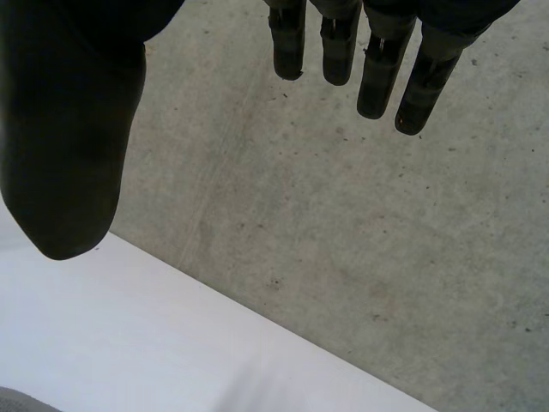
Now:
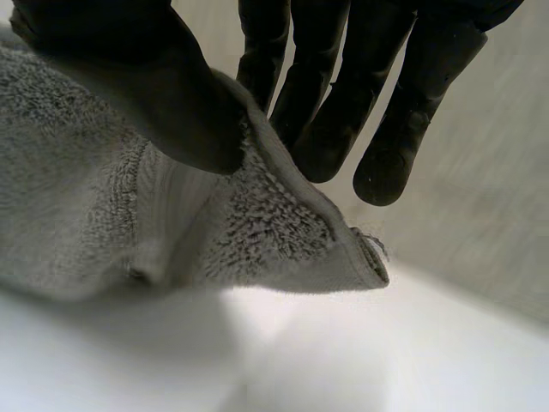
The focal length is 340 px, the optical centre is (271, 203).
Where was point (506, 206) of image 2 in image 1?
[398, 289]
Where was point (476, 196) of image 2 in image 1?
[375, 279]
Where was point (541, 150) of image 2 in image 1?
[424, 246]
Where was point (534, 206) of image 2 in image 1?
[418, 291]
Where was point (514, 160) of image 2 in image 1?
[404, 252]
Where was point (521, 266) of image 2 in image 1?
[407, 340]
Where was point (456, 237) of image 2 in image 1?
[359, 313]
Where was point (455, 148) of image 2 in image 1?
[361, 237]
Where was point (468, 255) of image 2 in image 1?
[368, 329]
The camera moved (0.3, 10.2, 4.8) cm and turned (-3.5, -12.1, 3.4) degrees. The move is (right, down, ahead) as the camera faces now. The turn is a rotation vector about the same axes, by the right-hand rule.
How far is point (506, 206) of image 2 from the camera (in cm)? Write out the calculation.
In image 1: (398, 289)
Lens distortion: small
Corrected for the turn = (398, 289) rotated by (3.5, 12.1, -3.4) degrees = (491, 265)
Parallax in y = 265 - 206 = 59 px
Pixels from centre = 265 - 203 = 62 px
Depth = (focal length × move down - pixels from centre × move ahead) / parallax = (340 × 10.2 - 62 × 4.8) / 59 = (3468 - 297.6) / 59 = 3170.4 / 59 = 53.7 cm
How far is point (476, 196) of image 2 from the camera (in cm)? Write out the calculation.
In image 1: (375, 279)
Lens distortion: small
Corrected for the turn = (375, 279) rotated by (3.5, 12.1, -3.4) degrees = (463, 255)
Parallax in y = 255 - 196 = 59 px
Pixels from centre = 255 - 203 = 52 px
Depth = (focal length × move down - pixels from centre × move ahead) / parallax = (340 × 10.2 - 52 × 4.8) / 59 = (3468 - 249.6) / 59 = 3218.4 / 59 = 54.5 cm
